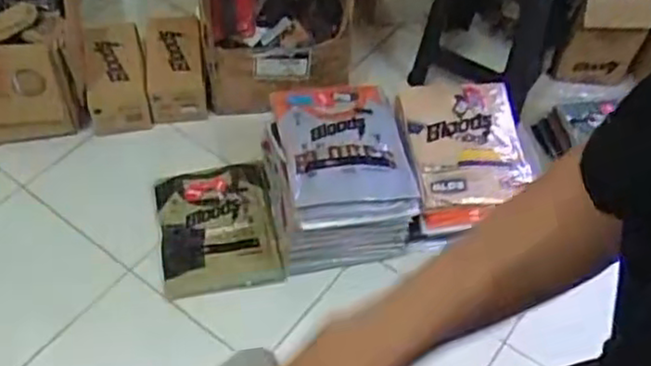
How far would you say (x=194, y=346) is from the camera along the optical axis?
1.640m

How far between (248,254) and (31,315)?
20.50 inches

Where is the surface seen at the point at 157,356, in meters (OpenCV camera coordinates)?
(-0.388, 0.399, 1.615)

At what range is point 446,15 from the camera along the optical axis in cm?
183.9

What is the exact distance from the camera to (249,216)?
5.634ft

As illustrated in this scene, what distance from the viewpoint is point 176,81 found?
6.135 feet

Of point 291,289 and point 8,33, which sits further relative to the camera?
point 8,33

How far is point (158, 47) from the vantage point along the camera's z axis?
198.5 cm

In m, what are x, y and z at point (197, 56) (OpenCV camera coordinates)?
(-0.352, -0.345, 1.908)

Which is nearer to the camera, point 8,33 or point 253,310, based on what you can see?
point 253,310

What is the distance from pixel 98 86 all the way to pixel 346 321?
1.562 metres

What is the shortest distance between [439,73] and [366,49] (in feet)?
0.766

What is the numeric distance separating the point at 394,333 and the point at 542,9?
5.458 ft

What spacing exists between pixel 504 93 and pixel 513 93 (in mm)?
127

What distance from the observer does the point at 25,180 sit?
6.082 ft

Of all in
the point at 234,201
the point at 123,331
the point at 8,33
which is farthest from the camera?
the point at 8,33

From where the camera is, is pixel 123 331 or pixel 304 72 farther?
pixel 304 72

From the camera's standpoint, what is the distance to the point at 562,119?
184.1 centimetres

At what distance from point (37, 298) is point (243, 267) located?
0.491 meters

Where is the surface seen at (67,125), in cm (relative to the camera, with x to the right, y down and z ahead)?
(-67.8, -15.1, 182.5)

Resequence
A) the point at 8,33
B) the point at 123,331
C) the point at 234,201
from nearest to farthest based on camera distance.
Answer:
the point at 123,331
the point at 234,201
the point at 8,33

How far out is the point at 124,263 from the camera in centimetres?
166.1

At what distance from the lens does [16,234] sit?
1692mm
